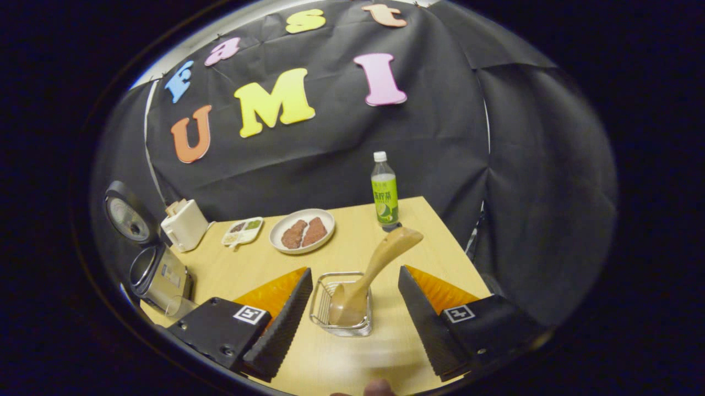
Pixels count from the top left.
The surface at (397, 265) is how far from the surface at (453, 97)? Round it. Don't use digits.

seventy-four centimetres

Need depth of the surface at (453, 97) from the camera. Round it. Don't use digits.

fifty-two centimetres

Where along the depth axis is the surface at (241, 200), counting from the camera? Round it. Don't use digits.

seventy-two centimetres

Farther one, the surface at (410, 324) or the surface at (372, 227)?

the surface at (372, 227)

Let me know the depth of the surface at (267, 142). Round it. Don't use digits.

sixty-two centimetres

If I'm looking through this camera, how far away is the surface at (272, 165)? Round it. Don't use digits.

sixty-six centimetres

At what distance from the camera does the surface at (397, 265) appear? Round it. Don't use digits.

thirty-three centimetres

